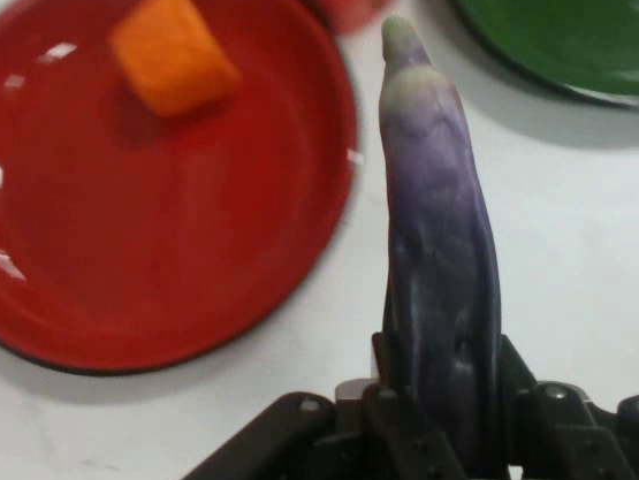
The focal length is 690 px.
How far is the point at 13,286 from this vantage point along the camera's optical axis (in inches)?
15.12

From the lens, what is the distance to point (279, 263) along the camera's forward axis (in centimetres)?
38.2

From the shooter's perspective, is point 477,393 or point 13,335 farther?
point 13,335

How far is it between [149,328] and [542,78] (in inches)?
9.98

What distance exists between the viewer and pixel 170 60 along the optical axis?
0.365 m

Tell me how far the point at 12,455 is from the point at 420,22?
13.02 inches

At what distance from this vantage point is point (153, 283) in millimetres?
386

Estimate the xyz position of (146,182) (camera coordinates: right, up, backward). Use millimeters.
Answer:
(-99, 33, -402)

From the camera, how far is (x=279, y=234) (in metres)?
0.387

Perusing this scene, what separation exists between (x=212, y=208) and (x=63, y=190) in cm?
8.7

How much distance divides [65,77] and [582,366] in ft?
1.099

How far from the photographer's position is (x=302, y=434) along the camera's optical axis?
0.125 m

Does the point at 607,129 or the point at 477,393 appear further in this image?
the point at 607,129

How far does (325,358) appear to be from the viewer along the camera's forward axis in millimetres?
370

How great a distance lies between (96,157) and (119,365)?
127 mm

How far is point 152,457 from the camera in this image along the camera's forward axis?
364mm

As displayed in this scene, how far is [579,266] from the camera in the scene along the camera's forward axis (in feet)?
1.215

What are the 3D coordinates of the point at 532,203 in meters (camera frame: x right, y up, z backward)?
(0.116, 0.020, -0.381)

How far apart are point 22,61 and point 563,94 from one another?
1.034 ft

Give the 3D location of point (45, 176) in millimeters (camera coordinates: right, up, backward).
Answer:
(-158, 37, -407)

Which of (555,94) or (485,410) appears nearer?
(485,410)
